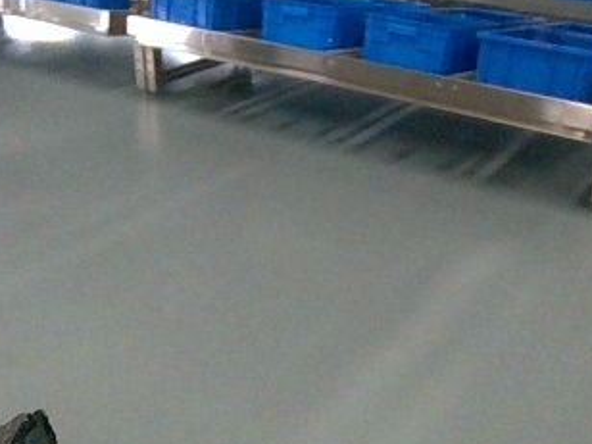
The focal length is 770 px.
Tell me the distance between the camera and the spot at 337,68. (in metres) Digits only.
2.66

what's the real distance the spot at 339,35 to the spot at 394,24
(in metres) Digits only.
0.25

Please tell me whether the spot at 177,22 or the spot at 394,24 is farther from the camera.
spot at 177,22

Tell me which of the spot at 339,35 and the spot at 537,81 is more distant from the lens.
spot at 339,35

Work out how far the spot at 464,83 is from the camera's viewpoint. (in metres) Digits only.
2.40

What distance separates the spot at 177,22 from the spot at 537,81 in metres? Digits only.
1.41

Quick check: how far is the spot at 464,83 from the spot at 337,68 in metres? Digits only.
0.46

